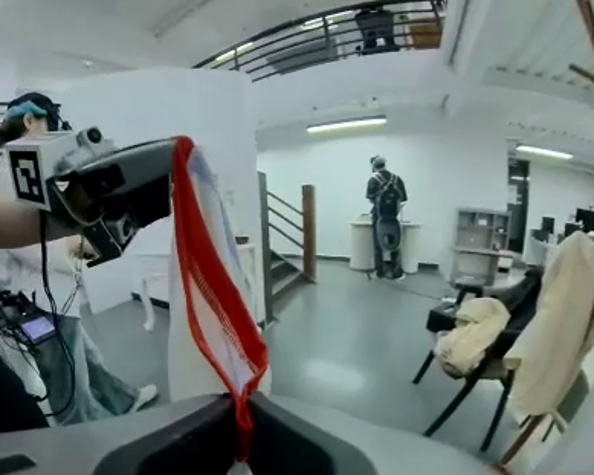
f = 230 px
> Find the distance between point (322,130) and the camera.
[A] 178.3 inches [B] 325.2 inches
[A] 178.3 inches
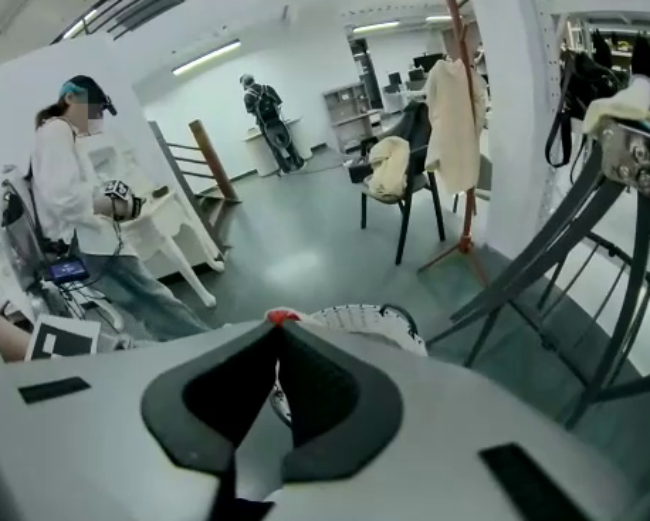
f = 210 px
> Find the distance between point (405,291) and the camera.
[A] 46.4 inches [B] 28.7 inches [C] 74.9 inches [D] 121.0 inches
[A] 46.4 inches
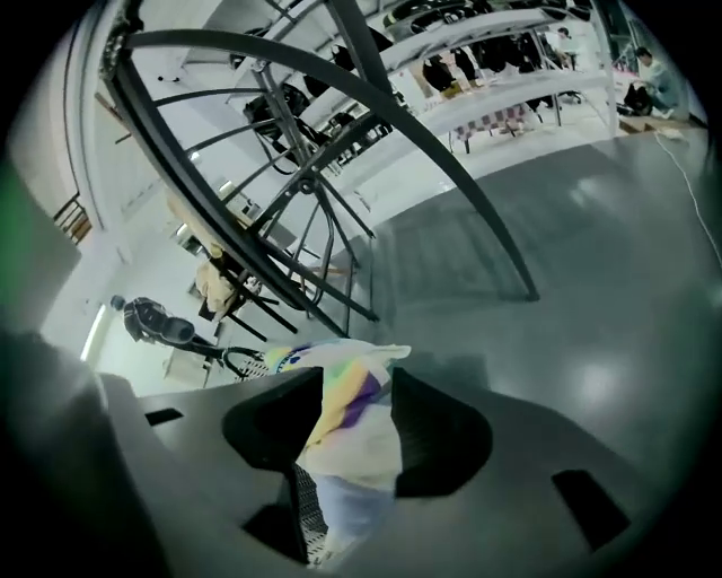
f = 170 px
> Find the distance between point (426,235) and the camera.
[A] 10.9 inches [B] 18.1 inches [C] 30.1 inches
[C] 30.1 inches
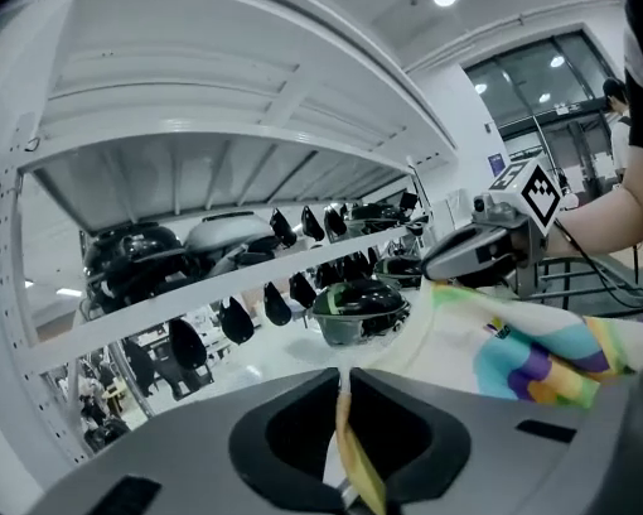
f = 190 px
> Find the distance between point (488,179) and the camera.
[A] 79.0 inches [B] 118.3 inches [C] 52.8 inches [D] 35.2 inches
[B] 118.3 inches
